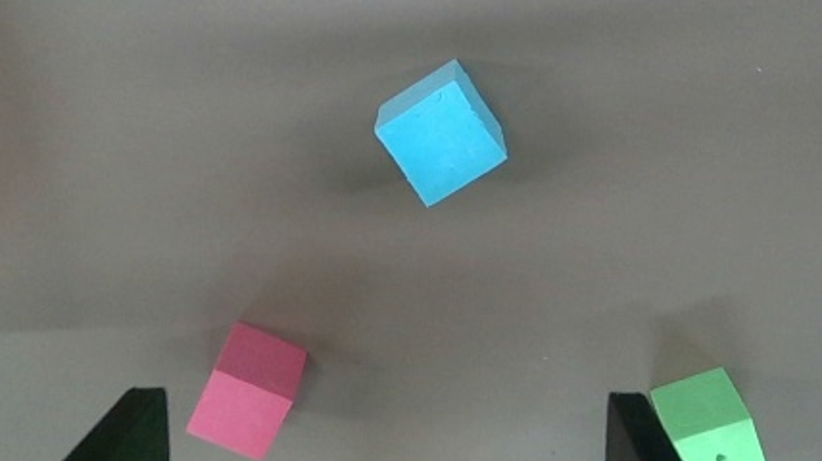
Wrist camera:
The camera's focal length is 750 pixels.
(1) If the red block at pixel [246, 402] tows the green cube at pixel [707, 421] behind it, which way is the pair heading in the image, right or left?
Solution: left
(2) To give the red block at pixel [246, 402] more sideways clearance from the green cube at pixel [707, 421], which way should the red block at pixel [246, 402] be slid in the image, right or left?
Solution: left
